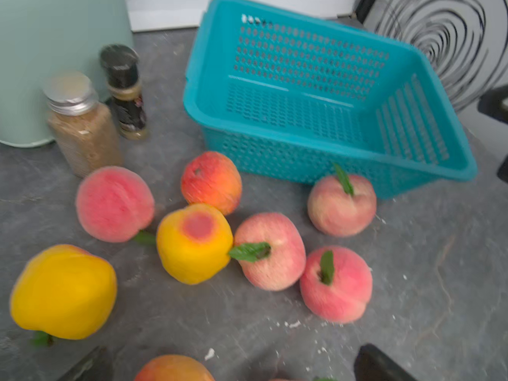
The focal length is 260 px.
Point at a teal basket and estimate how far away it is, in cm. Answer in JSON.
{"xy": [307, 92], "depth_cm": 47.6}
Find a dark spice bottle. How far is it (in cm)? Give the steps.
Pixel: (118, 58)
Endpoints: (111, 93), (141, 90)
Size in pixels = √((141 − 111)² + (93 − 90)²) = 30 px
Real size ≈ 3.4 cm
Distance from the camera = focal length × real size / size in pixels = 260 × 3.4 / 30 = 29.5 cm
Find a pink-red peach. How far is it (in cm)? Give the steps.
Pixel: (337, 301)
Endpoints: (325, 319), (348, 249)
Size in pixels = √((348 − 325)² + (319 − 249)²) = 74 px
Real size ≈ 7.0 cm
Distance from the camera = focal length × real size / size in pixels = 260 × 7.0 / 74 = 24.6 cm
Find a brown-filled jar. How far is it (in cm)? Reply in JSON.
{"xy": [80, 119], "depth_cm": 24.8}
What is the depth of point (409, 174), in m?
0.315
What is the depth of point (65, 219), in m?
0.297
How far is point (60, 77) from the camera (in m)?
0.238
